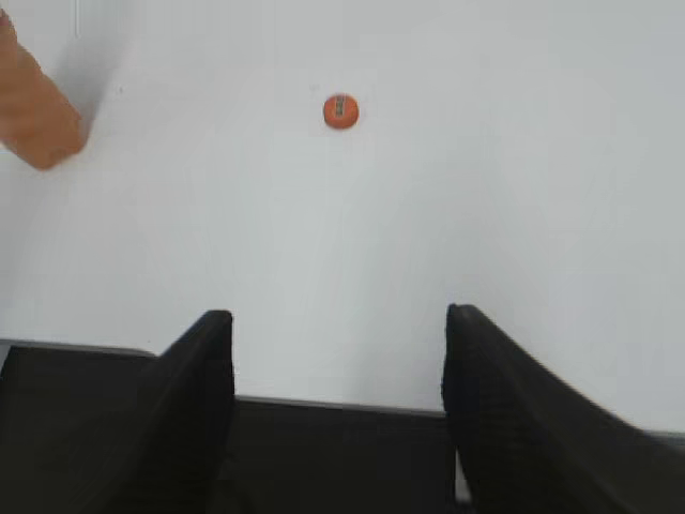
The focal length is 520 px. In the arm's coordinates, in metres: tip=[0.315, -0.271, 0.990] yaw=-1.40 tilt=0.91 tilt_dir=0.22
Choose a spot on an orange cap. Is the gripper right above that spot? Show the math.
Orange cap: pixel (340, 109)
Spot straight below the gripper: (357, 447)
Error right in the image ~ -0.007 m
Error up in the image ~ 0.238 m
Image right, in the arm's axes = (cos(yaw), sin(yaw)) = (cos(-1.40), sin(-1.40)) = (0.170, -0.985)
Image up, in the arm's axes = (-sin(yaw), cos(yaw)) = (0.985, 0.170)
Move = error right * image right + error up * image up = -0.007 * (0.170, -0.985) + 0.238 * (0.985, 0.170) = (0.233, 0.047) m
Target = tip + move = (0.315, -0.271) + (0.233, 0.047) = (0.548, -0.224) m
Length of the move = sqrt(0.233**2 + 0.047**2) = 0.238 m
Lined up (within 0.02 m)? 0.238 >= 0.02, so no
